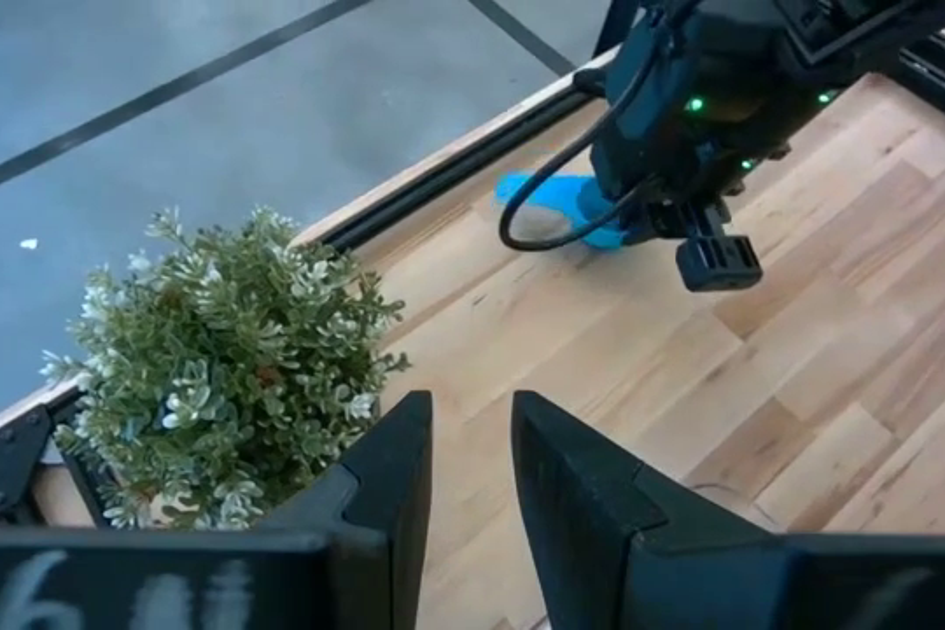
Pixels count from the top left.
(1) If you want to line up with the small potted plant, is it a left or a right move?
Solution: left
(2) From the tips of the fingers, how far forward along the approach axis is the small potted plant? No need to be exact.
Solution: roughly 12 cm
